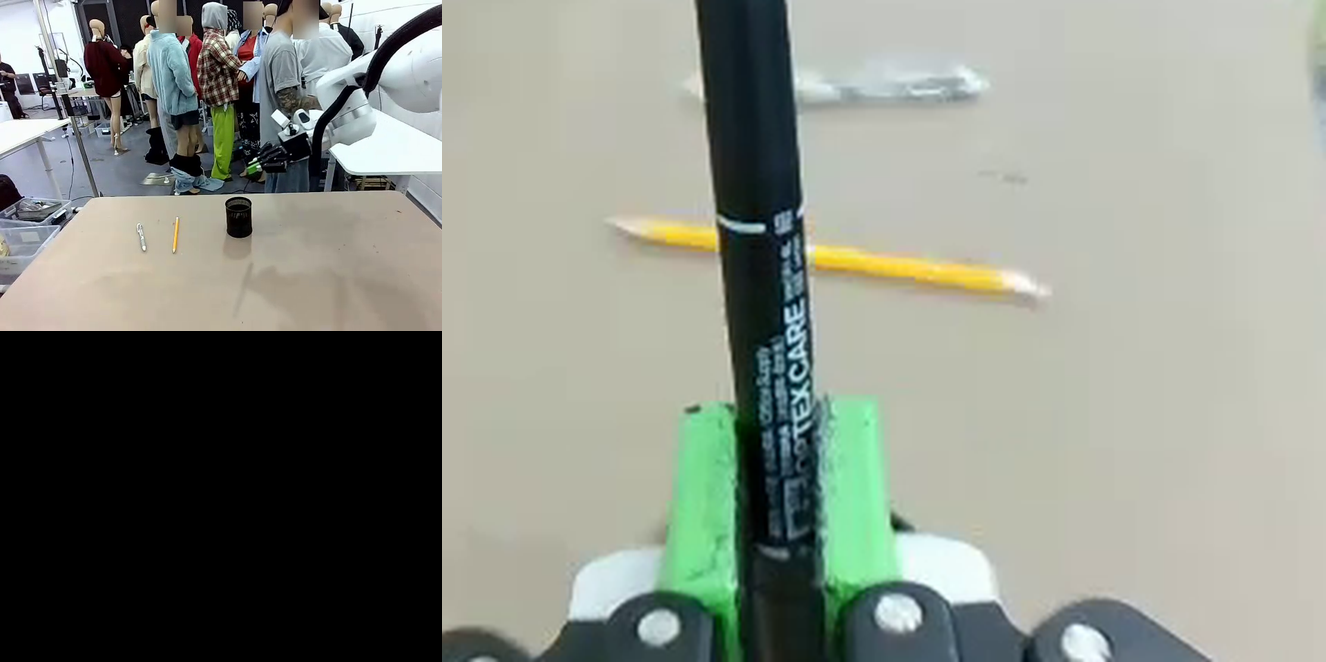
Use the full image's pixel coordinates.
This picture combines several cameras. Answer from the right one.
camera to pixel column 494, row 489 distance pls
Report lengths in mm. Measured from the camera, pixel column 494, row 489 is 372 millimeters away.
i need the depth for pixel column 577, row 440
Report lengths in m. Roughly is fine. Pixel column 577, row 440 appears at a camera distance of 0.39 meters.
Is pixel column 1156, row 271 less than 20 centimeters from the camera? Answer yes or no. No
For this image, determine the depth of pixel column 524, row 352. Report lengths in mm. From where the picture was taken, pixel column 524, row 352 is about 408 millimeters away.
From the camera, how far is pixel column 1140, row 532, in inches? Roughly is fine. The camera sees pixel column 1140, row 532 at a depth of 16 inches.
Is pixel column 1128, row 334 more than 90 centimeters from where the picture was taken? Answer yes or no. No
